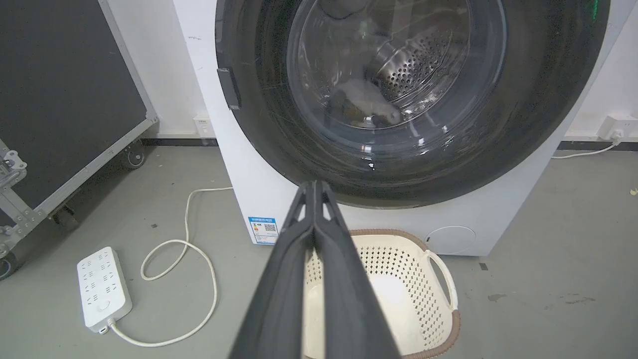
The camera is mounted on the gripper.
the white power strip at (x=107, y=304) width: 4.5 inches
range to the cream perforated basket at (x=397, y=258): 22.3 inches
